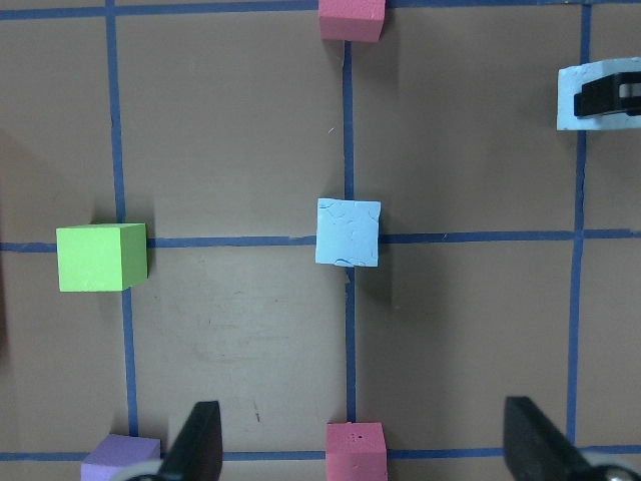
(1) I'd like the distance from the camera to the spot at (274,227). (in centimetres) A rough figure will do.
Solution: Maybe 49 cm.
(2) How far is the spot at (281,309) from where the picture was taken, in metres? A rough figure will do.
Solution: Close to 0.49 m.
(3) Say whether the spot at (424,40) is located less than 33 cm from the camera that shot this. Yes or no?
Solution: No.
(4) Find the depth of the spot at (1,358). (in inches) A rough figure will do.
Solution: The spot at (1,358) sits about 20 in away.
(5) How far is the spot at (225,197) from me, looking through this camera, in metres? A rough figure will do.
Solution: Close to 0.48 m.
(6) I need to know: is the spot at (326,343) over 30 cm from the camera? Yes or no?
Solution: Yes.
